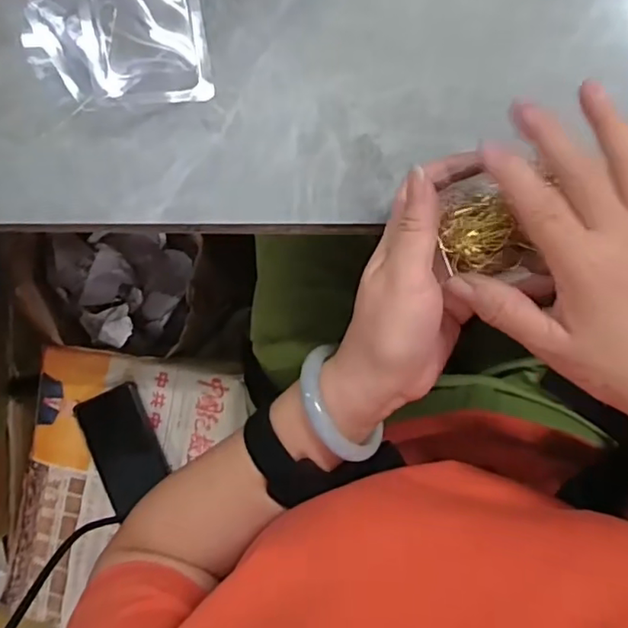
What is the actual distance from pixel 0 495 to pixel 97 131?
58.2cm

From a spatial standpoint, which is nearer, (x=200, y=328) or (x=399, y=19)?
(x=399, y=19)

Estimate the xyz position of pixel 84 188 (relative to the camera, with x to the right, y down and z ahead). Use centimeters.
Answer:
(-15.6, -8.5, 40.2)

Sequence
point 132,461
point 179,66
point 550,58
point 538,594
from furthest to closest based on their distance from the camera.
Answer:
point 132,461
point 179,66
point 550,58
point 538,594

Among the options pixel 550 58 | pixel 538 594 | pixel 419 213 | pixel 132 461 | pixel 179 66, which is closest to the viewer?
pixel 538 594

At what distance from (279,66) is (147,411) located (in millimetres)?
442

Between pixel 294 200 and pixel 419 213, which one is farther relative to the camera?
pixel 294 200

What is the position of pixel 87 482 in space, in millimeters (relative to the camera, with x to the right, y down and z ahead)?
(-266, 197, 692)

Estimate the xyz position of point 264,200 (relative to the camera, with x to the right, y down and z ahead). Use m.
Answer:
(-0.031, -0.072, 0.376)

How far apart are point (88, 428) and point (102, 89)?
424 mm

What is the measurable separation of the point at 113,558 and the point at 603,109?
1.190ft

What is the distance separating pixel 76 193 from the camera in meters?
0.404

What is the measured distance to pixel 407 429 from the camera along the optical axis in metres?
0.435

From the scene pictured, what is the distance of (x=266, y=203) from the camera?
376mm

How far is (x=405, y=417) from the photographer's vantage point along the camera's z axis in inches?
17.77

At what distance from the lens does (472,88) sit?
35.4 centimetres

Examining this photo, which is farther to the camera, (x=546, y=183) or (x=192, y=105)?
(x=192, y=105)

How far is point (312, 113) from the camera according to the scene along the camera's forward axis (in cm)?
37.3

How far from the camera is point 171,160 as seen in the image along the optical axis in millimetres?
388

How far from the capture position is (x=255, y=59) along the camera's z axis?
1.241ft

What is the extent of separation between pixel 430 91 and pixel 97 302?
0.521 meters

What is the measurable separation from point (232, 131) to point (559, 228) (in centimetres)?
21.1

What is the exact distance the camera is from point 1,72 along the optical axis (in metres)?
0.402
